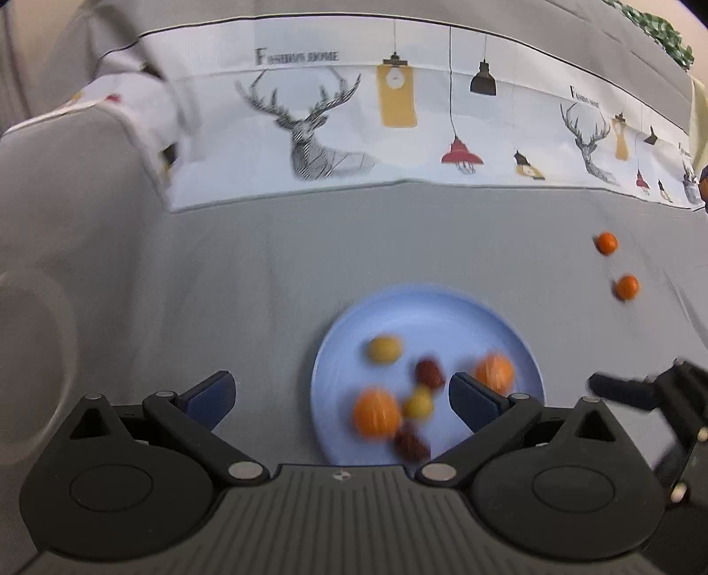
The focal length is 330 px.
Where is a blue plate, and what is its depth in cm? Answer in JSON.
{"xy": [443, 324], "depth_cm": 29.1}
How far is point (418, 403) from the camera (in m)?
0.239
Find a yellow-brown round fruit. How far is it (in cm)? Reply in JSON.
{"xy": [384, 348], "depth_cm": 26.3}
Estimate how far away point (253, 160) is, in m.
0.428
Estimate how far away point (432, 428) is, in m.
0.236
